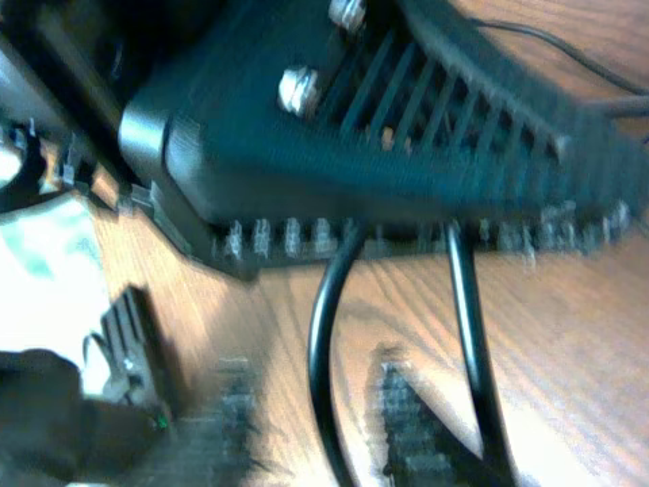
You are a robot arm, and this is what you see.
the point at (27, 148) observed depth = 4.1 in.
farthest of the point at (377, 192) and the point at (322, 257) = The point at (322, 257).
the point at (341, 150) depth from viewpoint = 2.8 in.
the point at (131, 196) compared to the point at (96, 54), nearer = The point at (96, 54).
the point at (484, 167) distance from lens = 3.0 in.
